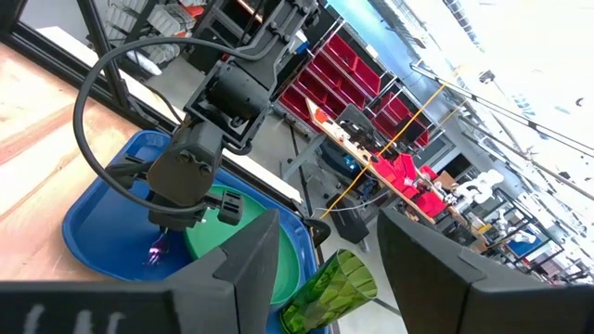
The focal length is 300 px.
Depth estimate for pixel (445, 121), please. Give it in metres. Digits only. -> 4.92
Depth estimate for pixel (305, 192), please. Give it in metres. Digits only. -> 3.20
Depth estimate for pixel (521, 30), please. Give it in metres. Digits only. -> 3.54
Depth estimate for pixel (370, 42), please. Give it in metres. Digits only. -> 4.07
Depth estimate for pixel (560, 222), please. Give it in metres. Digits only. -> 4.25
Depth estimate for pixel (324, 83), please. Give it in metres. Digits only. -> 3.97
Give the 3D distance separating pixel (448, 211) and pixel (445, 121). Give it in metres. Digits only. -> 2.33
